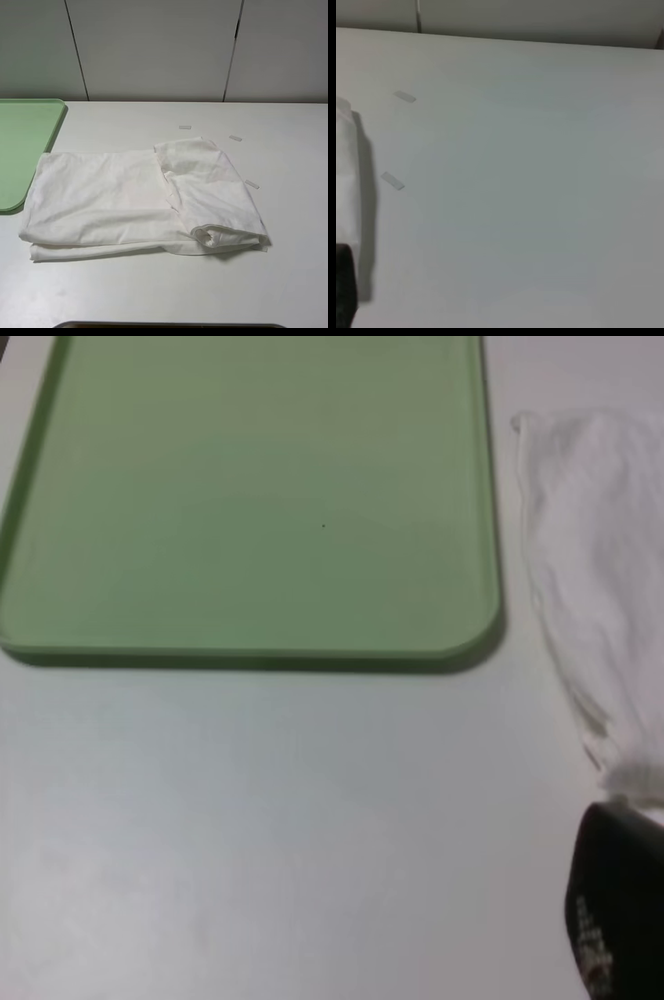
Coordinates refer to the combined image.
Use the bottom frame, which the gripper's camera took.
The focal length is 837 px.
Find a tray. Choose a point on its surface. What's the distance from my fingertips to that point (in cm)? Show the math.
Where the fingertips would meet: at (255, 879), depth ≈ 12.4 cm
Tray: at (249, 490), depth ≈ 44.7 cm
Forward = object depth - fingertip depth = 44.7 - 12.4 = 32.3 cm
Right of the fingertips ≈ 0.6 cm
Down from the fingertips ≈ -12.8 cm
Distance = √(forward² + right² + down²) = √(32.3² + 0.6² + (-12.8)²) = 34.7 cm
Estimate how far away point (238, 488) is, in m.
0.449
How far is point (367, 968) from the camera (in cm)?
32.0
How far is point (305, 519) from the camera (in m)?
0.432
